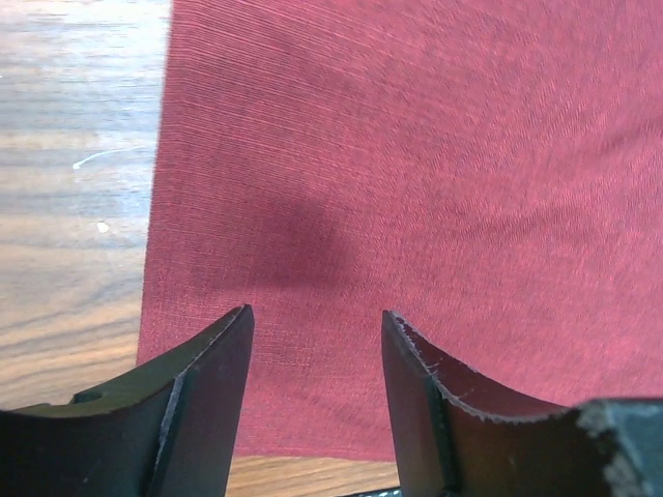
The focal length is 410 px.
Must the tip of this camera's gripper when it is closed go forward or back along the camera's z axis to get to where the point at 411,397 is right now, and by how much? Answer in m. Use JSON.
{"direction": "back", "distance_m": 0.054}

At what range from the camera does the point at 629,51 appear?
0.173 metres

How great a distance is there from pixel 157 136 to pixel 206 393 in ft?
0.348

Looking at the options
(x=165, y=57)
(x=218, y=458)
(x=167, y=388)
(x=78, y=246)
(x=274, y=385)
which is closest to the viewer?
(x=167, y=388)

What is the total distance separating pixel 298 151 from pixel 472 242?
96 millimetres

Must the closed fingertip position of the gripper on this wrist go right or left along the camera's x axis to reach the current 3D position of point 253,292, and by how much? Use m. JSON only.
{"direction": "left", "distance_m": 0.032}

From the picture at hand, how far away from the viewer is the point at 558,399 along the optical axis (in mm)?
258

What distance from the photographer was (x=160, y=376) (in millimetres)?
85

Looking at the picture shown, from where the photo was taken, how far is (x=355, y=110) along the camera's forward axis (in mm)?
164

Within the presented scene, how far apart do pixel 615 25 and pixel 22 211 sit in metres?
0.255

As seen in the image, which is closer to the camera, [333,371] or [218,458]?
[218,458]

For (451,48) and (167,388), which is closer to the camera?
(167,388)

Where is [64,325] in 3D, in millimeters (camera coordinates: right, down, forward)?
(-124, 33, 180)

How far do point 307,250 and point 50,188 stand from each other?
0.346ft

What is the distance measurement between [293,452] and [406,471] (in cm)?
15.7

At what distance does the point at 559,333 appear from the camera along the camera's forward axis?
0.235 meters

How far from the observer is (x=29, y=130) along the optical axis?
0.482ft

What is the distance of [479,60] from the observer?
0.164 m

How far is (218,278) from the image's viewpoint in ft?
0.603

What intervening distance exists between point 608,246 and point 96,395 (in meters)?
0.238

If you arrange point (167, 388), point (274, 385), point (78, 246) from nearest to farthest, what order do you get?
point (167, 388)
point (78, 246)
point (274, 385)

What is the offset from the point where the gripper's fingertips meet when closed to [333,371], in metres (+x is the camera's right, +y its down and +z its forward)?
(0.005, 0.040, 0.069)

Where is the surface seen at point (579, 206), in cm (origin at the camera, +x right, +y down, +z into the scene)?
(12.1, -2.3, 20.1)

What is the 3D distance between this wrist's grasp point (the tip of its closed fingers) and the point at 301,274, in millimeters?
45

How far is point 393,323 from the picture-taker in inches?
5.07

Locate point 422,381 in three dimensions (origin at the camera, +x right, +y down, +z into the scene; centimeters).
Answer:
(1.8, 2.7, 8.5)

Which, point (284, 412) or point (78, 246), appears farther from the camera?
point (284, 412)
